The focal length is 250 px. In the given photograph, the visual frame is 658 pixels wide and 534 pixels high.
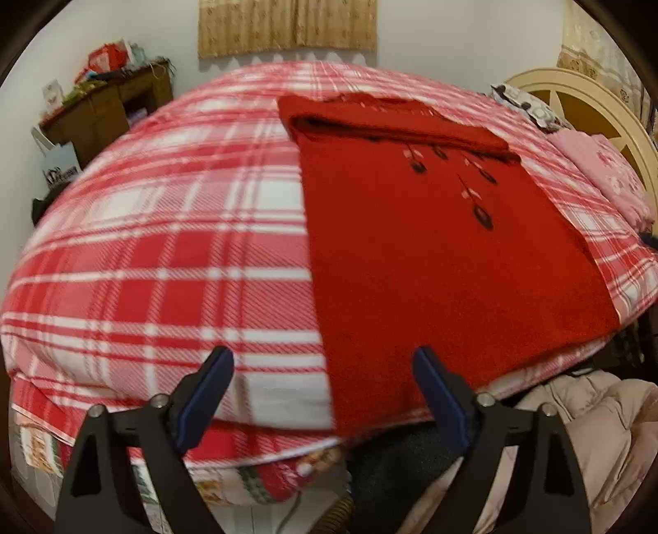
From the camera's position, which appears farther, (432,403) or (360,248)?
(360,248)

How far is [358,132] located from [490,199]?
17.0 centimetres

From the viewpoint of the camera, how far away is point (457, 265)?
16.4 centimetres

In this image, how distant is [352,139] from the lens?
259mm

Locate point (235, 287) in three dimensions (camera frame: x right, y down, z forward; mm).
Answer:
(-52, 4, 145)

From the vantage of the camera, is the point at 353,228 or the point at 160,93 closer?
the point at 353,228

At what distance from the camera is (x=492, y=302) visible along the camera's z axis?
15.0 centimetres

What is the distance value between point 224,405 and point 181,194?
0.172 metres

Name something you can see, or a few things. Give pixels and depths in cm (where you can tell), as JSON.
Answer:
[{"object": "cluttered brown desk", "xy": [110, 107]}, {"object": "red knitted garment", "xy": [432, 267], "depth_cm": 16.2}, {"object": "tan curtain", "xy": [287, 29]}, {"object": "red-and-white plaid bed cover", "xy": [164, 246], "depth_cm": 15.3}, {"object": "cream headboard", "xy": [583, 102]}]

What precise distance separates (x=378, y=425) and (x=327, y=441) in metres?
0.030

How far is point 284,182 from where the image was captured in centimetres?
20.2

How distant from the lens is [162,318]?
0.128 meters

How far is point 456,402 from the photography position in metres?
0.070

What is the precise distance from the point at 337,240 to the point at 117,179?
0.887 feet

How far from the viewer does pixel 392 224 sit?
0.179m

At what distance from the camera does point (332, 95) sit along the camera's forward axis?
0.420m

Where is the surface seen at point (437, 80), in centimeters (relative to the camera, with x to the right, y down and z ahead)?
(107.2, -184.0, 157.6)

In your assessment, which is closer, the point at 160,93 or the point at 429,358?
the point at 429,358
